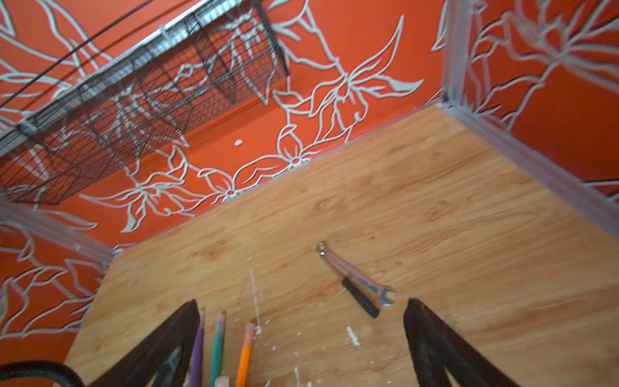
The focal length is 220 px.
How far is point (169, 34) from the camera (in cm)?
40.0
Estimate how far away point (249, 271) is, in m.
0.488
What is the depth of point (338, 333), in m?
0.348
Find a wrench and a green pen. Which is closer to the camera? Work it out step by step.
Wrench: pixel (381, 291), depth ≈ 35.5 cm
Green pen: pixel (220, 324), depth ≈ 43.1 cm
Compare the depths: 35.5 < 43.1
Closer: wrench
